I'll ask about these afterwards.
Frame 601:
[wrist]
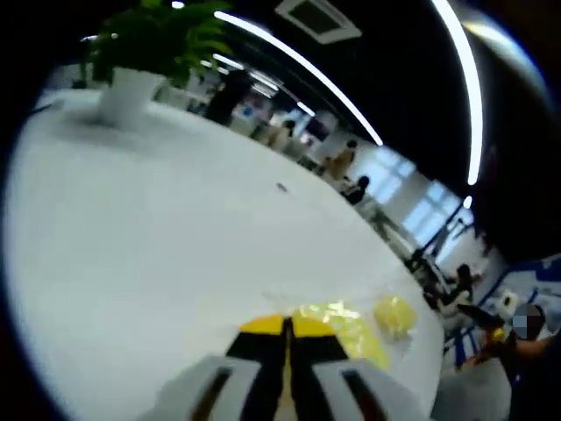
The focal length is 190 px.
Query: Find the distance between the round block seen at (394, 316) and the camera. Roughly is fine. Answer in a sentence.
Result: The round block seen at (394, 316) has a depth from the camera of 22 centimetres.
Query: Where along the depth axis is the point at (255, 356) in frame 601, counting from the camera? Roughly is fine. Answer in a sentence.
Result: From where the picture was taken, the point at (255, 356) in frame 601 is about 6 centimetres away.
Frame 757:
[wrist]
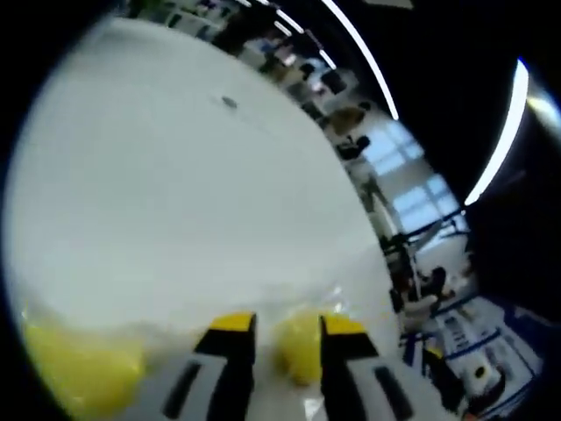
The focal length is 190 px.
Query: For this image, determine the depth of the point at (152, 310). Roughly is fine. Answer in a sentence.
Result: Seen from the camera, the point at (152, 310) lies at a depth of 8 centimetres.
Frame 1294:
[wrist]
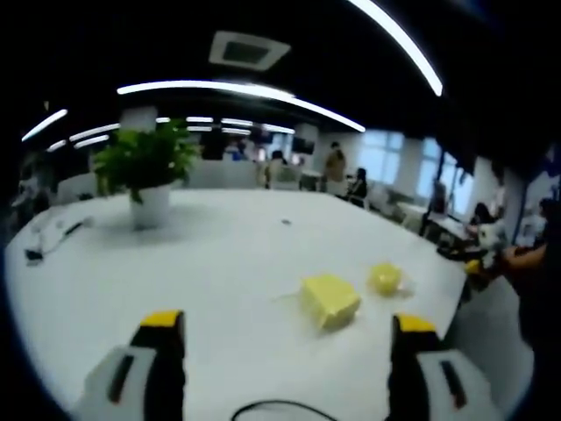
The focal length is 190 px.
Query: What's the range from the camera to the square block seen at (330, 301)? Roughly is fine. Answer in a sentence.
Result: Looking through the camera, the square block seen at (330, 301) is about 26 centimetres away.
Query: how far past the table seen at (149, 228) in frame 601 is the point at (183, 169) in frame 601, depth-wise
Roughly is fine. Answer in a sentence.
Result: Relative to the camera, the point at (183, 169) in frame 601 is deeper than the table seen at (149, 228) in frame 601 by 11 centimetres.
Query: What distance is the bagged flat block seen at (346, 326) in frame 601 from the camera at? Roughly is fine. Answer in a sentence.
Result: The bagged flat block seen at (346, 326) in frame 601 sits 13 centimetres from the camera.
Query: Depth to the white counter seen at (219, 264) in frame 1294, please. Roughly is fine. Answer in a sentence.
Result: The white counter seen at (219, 264) in frame 1294 sits 36 centimetres from the camera.
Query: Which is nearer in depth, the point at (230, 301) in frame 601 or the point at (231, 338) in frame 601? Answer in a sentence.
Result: Between the point at (230, 301) in frame 601 and the point at (231, 338) in frame 601, the one more in the foreground is the point at (231, 338) in frame 601.
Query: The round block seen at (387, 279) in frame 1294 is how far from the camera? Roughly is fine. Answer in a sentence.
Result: The depth of the round block seen at (387, 279) in frame 1294 is 34 centimetres.
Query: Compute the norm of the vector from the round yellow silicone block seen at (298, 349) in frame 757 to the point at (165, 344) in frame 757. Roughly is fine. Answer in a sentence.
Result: From the round yellow silicone block seen at (298, 349) in frame 757 to the point at (165, 344) in frame 757 it is 10 centimetres.
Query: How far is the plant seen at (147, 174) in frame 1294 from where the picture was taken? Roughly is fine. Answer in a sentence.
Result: The distance from the camera to the plant seen at (147, 174) in frame 1294 comes out to 37 centimetres.
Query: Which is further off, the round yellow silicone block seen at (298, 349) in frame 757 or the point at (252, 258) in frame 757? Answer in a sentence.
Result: From the camera's viewpoint, the farther of the round yellow silicone block seen at (298, 349) in frame 757 and the point at (252, 258) in frame 757 is the point at (252, 258) in frame 757.
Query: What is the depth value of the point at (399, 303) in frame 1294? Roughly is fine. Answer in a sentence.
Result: The distance from the camera to the point at (399, 303) in frame 1294 comes out to 32 centimetres.
